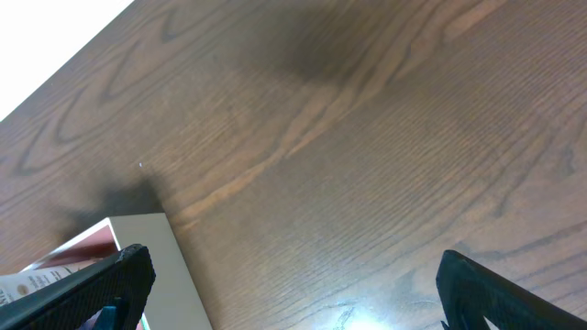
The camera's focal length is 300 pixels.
viewer distance to the surface at <490, 53>: 12.5 inches.
the surface at <424, 225> depth value: 12.5 inches.
camera depth of the surface at <515, 80>: 12.2 inches.
the surface at <121, 31> observed depth: 18.1 inches.
